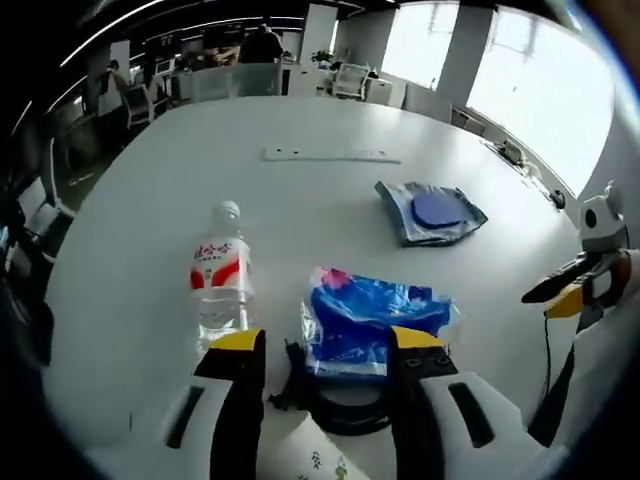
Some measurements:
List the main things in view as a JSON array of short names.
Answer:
["table", "bottle", "blue packet", "silver packet", "black cable", "gripper jaws", "windows", "chairs"]
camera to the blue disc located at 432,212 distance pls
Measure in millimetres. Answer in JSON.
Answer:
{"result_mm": 302}
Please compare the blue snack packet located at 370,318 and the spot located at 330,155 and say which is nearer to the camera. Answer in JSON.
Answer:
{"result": "blue snack packet"}
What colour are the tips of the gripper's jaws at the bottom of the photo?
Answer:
Yellow
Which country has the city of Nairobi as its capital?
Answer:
Nairobi is the capital of Kenya.
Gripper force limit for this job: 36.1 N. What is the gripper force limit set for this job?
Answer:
36.1 N
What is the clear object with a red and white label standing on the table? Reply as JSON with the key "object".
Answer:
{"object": "plastic bottle"}
